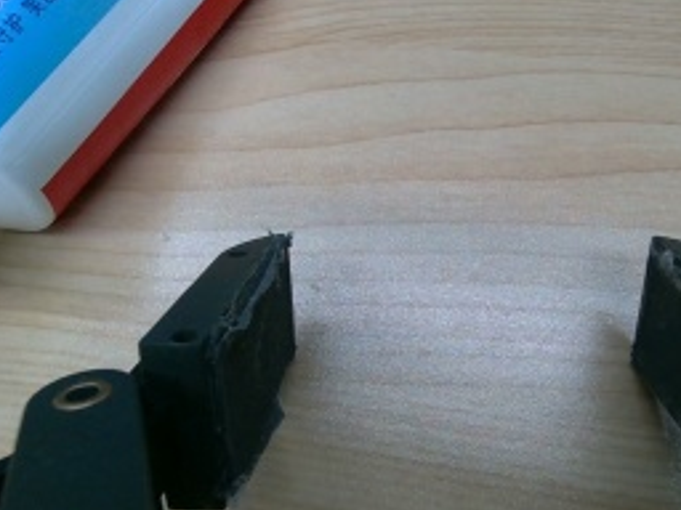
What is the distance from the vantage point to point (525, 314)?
0.108 m

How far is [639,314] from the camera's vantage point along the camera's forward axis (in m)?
0.088

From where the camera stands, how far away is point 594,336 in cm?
10.5

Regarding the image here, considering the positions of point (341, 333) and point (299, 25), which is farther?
point (299, 25)

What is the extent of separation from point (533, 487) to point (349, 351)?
0.132 feet

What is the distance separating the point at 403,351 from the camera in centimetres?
10.8

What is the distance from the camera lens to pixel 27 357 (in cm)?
11.6

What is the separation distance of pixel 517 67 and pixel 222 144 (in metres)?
0.072

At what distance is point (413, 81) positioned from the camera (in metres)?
0.138

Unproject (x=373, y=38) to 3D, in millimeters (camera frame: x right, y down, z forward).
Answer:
(9, -55, 146)

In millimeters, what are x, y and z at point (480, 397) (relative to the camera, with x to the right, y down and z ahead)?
(25, 26, 102)

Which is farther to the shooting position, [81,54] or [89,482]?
[81,54]

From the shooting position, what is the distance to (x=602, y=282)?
4.30 inches

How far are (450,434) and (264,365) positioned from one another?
0.039 metres

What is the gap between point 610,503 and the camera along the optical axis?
0.299 feet

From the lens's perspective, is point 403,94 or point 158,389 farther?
point 403,94

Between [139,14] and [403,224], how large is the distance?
0.068 meters
